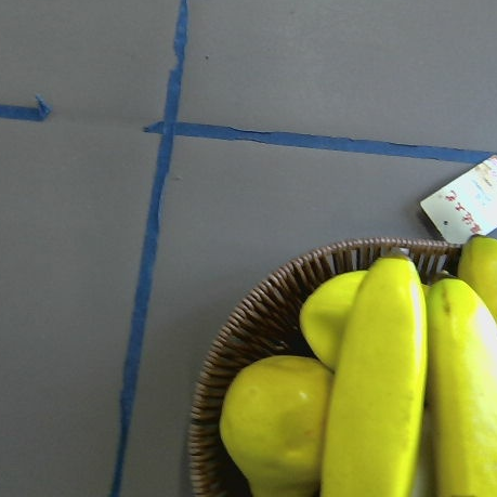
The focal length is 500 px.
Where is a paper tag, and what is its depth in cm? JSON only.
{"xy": [478, 201], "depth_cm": 34.4}
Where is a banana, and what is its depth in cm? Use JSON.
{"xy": [377, 396], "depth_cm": 22.5}
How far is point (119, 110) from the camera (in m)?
0.364
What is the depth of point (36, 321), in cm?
33.7
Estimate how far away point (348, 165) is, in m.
0.358
